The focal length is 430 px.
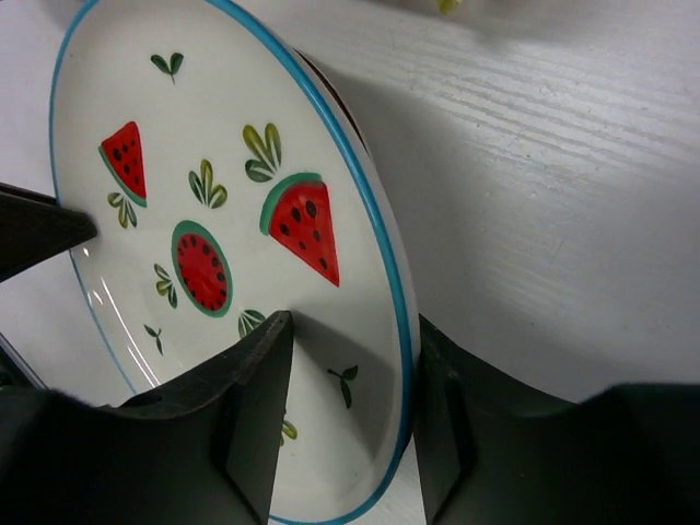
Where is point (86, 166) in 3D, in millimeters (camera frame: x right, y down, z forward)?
(-122, -44, 202)

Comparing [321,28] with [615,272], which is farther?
[321,28]

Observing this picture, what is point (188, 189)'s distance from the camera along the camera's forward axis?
0.169 metres

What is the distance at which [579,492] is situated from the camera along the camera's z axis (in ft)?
0.132

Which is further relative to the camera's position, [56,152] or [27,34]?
[27,34]

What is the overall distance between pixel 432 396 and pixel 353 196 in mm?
55

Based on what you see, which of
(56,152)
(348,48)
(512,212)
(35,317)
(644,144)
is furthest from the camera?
(35,317)

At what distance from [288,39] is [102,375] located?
0.878ft

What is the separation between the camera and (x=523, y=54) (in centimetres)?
13.7

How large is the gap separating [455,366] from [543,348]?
0.069 metres

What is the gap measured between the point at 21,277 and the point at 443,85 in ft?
1.277

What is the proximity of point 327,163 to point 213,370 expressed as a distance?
62 mm

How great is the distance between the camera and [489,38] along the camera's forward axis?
0.142m

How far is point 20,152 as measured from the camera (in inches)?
13.31

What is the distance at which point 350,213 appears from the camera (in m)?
0.120

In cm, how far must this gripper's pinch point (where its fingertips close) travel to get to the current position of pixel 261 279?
3.5

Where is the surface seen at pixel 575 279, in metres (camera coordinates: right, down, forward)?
(0.074, 0.006, 0.138)

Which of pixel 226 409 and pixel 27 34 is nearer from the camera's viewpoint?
pixel 226 409

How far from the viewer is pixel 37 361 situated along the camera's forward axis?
0.371m

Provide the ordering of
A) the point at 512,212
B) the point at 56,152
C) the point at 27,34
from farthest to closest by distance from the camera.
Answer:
the point at 27,34, the point at 56,152, the point at 512,212

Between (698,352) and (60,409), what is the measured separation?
15.3 centimetres

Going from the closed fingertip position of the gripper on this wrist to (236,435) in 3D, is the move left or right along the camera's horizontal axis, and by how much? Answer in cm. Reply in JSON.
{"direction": "left", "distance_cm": 2.0}

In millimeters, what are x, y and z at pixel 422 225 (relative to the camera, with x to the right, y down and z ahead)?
(29, -13, 164)

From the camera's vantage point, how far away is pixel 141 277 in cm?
21.4

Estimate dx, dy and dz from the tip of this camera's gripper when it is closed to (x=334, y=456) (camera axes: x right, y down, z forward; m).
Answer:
(-0.004, 0.051, 0.009)

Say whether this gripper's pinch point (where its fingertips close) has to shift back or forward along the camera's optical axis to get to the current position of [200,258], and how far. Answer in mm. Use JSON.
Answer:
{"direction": "forward", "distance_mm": 31}

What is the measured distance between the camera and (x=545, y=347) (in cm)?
14.5
